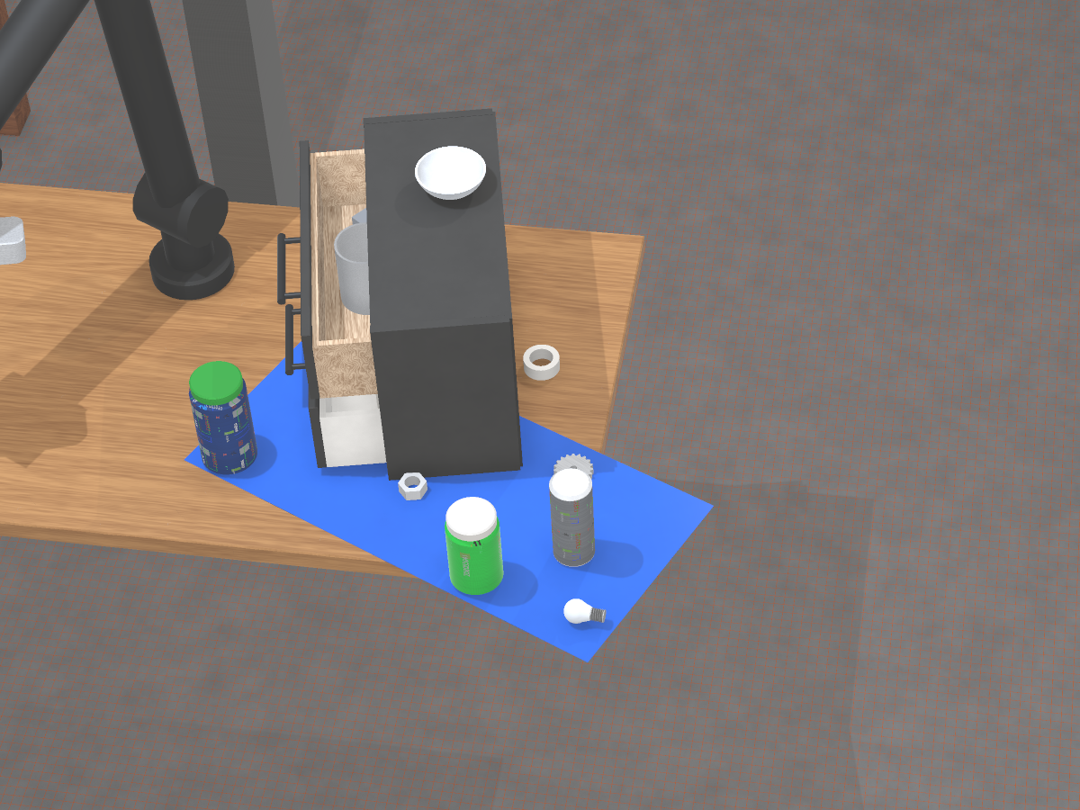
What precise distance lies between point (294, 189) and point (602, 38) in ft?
2.553

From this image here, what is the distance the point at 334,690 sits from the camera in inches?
167.68

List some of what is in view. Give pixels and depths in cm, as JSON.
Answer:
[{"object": "nut", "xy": [412, 481], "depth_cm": 348.7}]

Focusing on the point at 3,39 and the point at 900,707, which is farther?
the point at 900,707

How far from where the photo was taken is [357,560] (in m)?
3.415

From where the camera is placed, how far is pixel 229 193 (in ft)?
15.729

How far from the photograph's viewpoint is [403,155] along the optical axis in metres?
3.519

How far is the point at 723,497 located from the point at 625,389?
0.299 m

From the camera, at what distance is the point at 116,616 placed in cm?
438.1

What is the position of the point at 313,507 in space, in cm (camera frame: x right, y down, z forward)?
(-29.1, 13.1, 347.4)

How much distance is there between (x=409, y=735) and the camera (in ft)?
13.758

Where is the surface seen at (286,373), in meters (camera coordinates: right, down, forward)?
(-0.332, -0.042, 3.540)

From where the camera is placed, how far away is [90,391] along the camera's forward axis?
363.3 centimetres

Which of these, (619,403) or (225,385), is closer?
(225,385)

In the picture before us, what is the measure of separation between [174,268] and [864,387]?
1416 mm

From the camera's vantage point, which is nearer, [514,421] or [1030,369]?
[514,421]

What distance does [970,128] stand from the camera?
200.76 inches

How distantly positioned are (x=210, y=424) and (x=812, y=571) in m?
1.300
